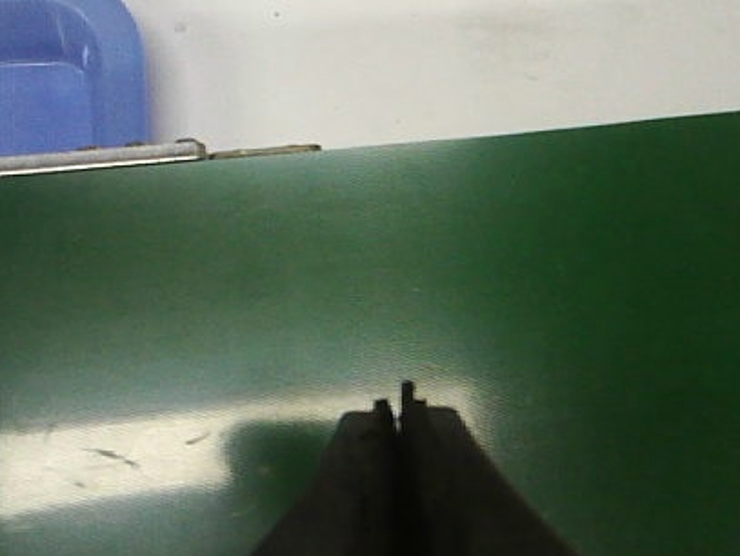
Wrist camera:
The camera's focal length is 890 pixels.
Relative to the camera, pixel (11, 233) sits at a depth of 10 inches.
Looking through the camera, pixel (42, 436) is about 10 inches away.
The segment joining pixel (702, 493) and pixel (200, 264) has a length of 6 inches.
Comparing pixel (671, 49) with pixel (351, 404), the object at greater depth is pixel (671, 49).
